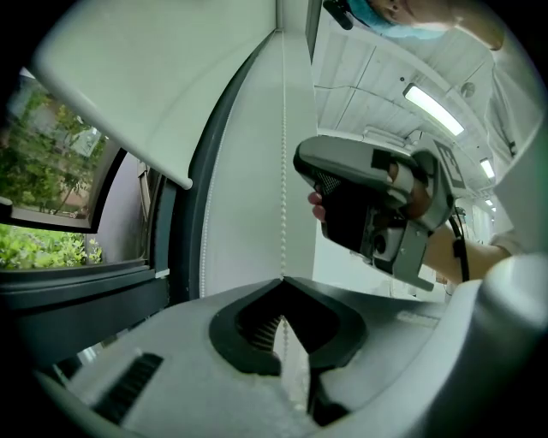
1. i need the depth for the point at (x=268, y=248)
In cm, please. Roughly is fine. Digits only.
23
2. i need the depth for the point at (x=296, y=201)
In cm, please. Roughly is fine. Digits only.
24
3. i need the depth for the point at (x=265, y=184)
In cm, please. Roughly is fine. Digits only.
25
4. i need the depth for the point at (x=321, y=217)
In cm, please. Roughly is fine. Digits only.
13
